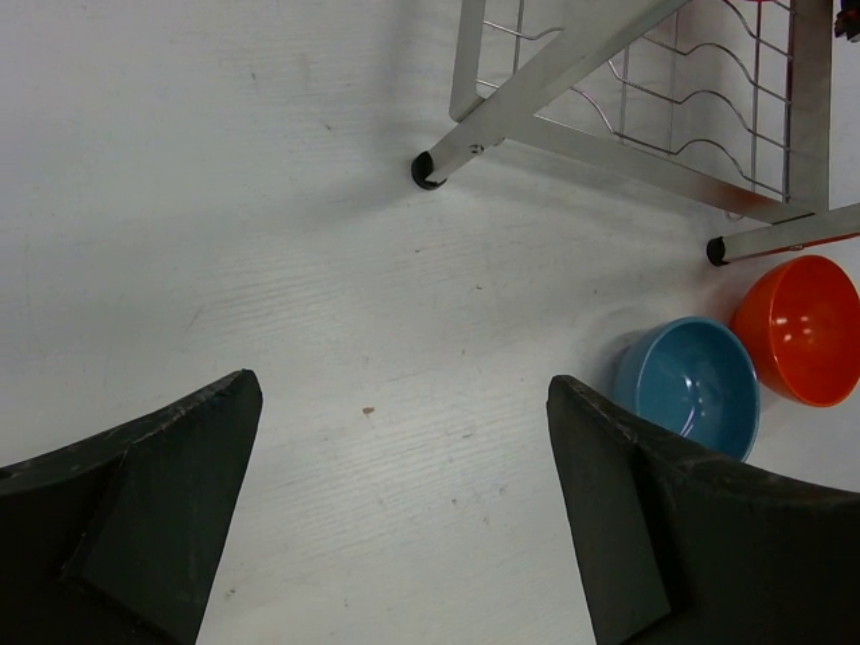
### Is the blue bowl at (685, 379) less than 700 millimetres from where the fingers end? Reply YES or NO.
YES

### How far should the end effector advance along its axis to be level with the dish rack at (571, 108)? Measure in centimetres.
about 28.0 centimetres

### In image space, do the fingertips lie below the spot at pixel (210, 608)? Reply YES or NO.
NO

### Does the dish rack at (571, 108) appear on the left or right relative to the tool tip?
right

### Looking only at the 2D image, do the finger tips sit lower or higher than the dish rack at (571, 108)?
lower

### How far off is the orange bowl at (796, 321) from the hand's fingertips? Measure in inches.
about 16.2 inches

